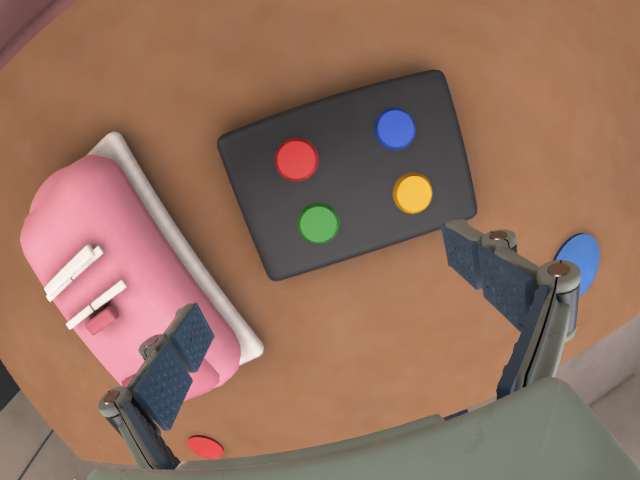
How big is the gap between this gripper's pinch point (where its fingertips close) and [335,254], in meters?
0.130

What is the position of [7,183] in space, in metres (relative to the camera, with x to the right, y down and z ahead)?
(-0.422, -0.076, 0.284)

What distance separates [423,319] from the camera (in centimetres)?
34.9

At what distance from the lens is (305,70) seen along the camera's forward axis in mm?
268

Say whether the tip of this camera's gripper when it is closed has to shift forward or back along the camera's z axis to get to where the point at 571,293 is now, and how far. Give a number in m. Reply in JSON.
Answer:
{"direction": "back", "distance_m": 0.090}

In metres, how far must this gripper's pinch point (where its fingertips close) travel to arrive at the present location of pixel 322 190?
0.129

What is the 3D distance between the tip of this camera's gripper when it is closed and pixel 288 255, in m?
0.132

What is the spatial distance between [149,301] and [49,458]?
5.356 feet

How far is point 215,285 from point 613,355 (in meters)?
2.497

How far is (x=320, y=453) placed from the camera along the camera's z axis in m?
0.047

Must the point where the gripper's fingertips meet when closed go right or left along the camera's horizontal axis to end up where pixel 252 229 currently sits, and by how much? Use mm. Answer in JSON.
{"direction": "left", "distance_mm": 62}

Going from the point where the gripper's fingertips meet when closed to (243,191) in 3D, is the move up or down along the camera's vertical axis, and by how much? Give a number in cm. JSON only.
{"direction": "up", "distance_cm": 6.7}

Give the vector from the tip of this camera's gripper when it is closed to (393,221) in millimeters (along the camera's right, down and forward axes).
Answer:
(66, -41, 120)

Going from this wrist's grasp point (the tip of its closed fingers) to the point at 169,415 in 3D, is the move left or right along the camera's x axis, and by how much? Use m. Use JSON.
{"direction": "left", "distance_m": 0.064}

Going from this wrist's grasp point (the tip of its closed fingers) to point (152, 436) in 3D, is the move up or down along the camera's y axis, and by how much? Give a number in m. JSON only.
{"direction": "down", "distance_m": 0.036}

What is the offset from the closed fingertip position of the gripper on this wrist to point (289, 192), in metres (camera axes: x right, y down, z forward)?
(-0.027, -0.066, 0.110)

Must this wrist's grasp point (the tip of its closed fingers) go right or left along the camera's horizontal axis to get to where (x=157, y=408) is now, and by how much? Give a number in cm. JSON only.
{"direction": "left", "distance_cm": 6.5}

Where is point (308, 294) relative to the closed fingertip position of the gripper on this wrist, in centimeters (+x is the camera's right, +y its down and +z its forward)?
(-1.3, 3.3, 16.7)

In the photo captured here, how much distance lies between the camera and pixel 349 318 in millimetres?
346

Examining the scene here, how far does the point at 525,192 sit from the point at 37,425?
6.294ft
